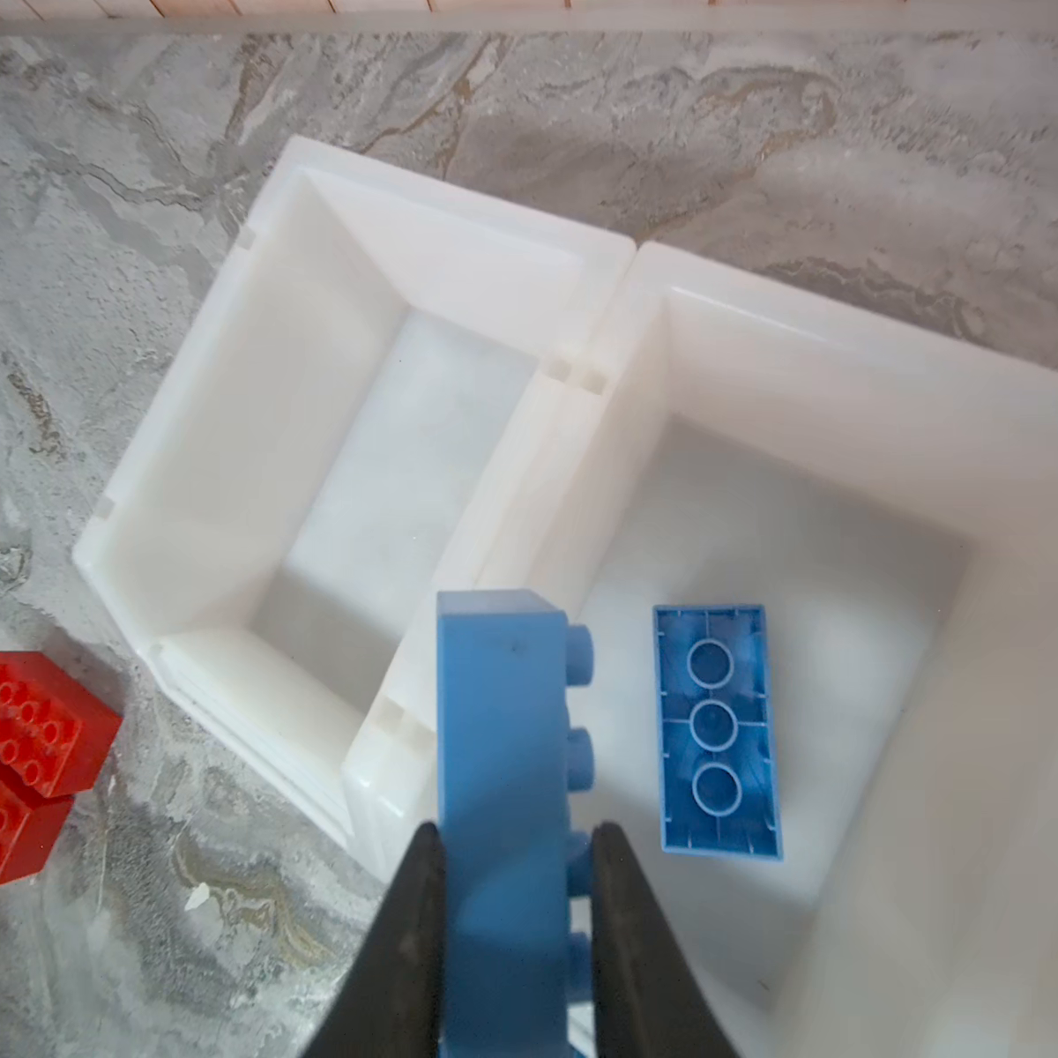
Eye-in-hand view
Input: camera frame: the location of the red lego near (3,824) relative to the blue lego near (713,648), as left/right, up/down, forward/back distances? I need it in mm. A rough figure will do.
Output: left: 265 mm, down: 80 mm and forward: 66 mm
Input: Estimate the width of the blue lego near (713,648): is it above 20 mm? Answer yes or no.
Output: yes
